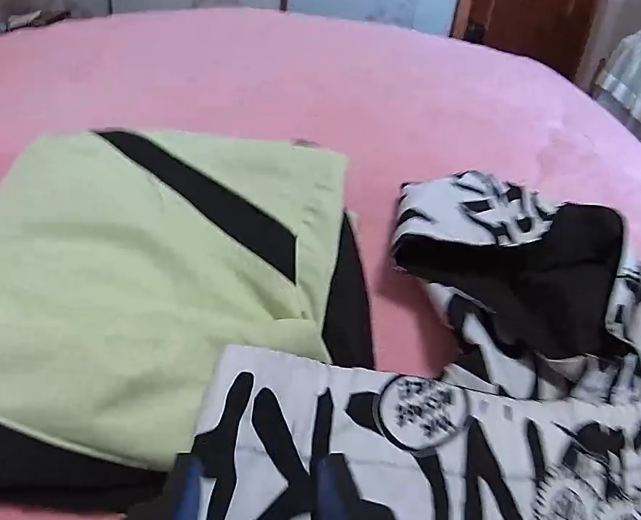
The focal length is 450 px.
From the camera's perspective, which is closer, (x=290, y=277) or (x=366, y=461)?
(x=366, y=461)

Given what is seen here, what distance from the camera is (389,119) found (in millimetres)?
534

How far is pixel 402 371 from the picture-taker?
0.819 feet

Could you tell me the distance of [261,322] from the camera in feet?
0.699

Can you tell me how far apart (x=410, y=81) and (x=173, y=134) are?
489 millimetres

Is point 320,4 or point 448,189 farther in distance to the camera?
point 320,4

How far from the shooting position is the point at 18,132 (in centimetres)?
42.8

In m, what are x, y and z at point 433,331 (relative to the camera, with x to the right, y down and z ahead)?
(0.073, 0.043, 0.280)

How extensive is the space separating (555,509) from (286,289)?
18.4cm

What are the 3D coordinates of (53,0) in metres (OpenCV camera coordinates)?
(-1.021, -1.176, 1.404)

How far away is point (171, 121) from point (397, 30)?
82.5cm

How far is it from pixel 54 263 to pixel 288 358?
134mm

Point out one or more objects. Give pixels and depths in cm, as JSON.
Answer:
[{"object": "green garment", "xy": [125, 292], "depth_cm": 20.5}, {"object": "bed", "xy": [183, 65], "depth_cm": 61.9}, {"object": "printed garment", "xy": [510, 502], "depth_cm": 17.7}]

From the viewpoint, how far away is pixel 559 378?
0.245 meters

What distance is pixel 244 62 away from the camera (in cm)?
64.6

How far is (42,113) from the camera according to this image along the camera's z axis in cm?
46.7

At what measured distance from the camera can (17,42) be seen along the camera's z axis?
793 millimetres
